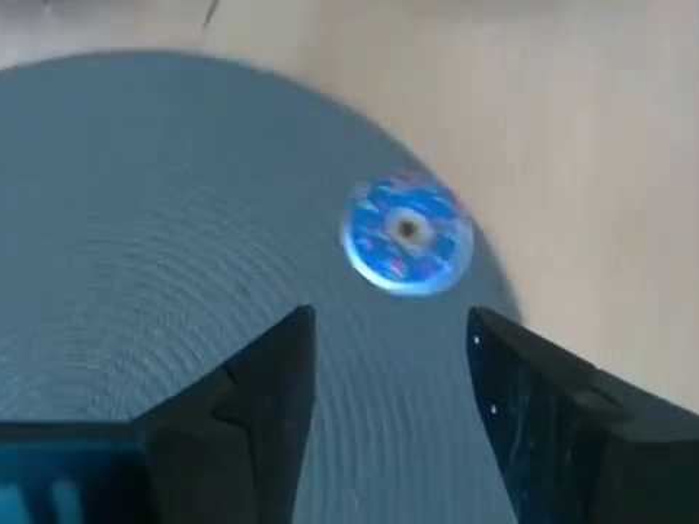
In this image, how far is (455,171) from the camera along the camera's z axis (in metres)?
0.20

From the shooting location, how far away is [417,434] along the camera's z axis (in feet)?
0.57

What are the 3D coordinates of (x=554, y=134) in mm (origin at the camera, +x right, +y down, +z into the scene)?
(92, -57, 210)

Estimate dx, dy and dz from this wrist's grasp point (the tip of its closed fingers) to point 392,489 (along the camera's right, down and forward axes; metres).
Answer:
(0.006, 0.064, 0.060)

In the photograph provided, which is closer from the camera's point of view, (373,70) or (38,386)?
(38,386)

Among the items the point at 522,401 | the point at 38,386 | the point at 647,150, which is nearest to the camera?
the point at 522,401

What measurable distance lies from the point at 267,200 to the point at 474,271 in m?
0.09

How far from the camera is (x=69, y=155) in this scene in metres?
0.21

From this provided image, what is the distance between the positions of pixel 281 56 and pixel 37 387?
0.18 metres

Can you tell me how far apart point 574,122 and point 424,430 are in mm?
150

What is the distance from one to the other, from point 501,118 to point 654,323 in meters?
0.11

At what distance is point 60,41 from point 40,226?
0.318 ft

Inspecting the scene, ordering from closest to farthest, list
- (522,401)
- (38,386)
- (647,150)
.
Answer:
(522,401), (38,386), (647,150)

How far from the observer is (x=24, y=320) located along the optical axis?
0.19 m

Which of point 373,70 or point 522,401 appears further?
point 373,70

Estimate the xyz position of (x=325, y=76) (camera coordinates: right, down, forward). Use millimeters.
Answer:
(-11, -87, 219)

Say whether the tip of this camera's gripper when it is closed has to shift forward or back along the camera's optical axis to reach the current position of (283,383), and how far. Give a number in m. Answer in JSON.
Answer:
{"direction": "back", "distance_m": 0.026}

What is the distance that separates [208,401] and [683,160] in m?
0.23

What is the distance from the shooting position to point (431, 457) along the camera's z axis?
0.17 metres

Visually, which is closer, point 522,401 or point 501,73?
point 522,401

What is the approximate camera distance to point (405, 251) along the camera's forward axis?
19.3 cm

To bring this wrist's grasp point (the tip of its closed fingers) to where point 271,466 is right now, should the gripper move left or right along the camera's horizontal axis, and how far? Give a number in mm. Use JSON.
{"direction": "left", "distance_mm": 23}

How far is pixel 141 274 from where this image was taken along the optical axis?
0.627 feet

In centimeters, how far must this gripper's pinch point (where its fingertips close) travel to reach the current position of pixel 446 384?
8.1

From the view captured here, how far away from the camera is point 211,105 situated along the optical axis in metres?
0.21

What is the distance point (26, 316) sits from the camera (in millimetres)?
186

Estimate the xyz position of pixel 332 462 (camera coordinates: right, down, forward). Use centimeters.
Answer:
(-0.6, 7.3, 17.1)
